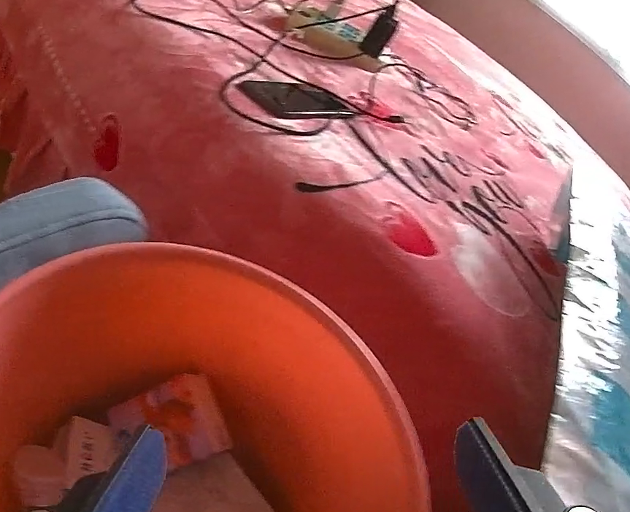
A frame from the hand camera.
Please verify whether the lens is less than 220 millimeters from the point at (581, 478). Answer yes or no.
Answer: Yes
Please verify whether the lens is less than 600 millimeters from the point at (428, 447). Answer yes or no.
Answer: Yes
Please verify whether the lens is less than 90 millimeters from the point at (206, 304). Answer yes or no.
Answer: No
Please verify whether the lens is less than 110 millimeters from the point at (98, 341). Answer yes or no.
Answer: No
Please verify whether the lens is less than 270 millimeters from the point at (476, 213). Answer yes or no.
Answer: No
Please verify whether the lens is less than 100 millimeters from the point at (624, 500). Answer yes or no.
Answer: No
